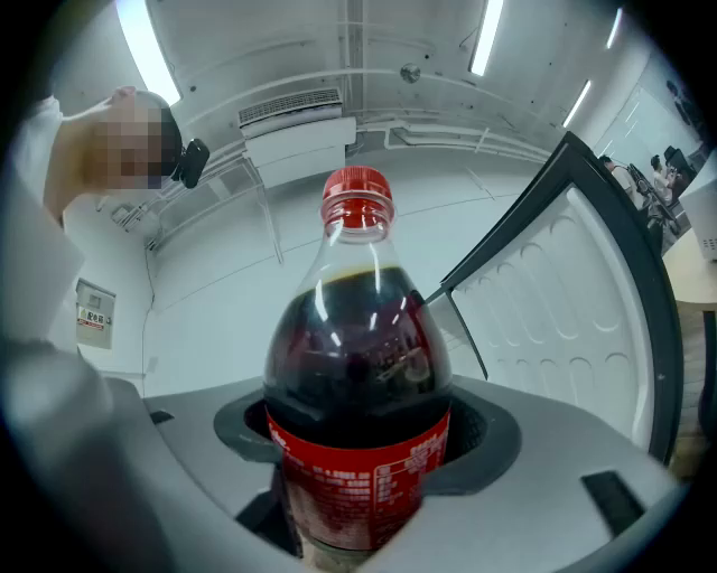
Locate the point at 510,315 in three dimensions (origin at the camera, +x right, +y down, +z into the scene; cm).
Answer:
(27.2, 5.3, 24.6)

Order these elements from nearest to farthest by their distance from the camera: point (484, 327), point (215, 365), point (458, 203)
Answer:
point (484, 327)
point (215, 365)
point (458, 203)

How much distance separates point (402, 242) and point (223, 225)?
1915 mm

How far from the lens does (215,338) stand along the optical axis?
3.629ft

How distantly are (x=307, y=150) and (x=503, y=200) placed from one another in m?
2.485

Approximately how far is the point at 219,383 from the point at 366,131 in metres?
2.566

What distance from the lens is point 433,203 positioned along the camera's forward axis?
164.5 cm

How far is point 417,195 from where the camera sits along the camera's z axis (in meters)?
1.682

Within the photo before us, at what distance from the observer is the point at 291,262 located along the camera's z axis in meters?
1.356

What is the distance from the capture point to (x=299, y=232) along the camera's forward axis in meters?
1.511

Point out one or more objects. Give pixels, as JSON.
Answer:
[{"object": "dark cola bottle", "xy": [360, 385]}]

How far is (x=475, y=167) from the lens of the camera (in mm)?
2008

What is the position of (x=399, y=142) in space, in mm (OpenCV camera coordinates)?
(422, -1568, 1499)

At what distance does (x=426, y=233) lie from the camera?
58.54 inches

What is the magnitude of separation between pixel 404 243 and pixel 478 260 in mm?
1223

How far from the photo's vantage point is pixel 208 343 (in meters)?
1.089

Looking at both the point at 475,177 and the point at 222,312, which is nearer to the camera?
the point at 222,312

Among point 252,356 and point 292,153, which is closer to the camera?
point 252,356
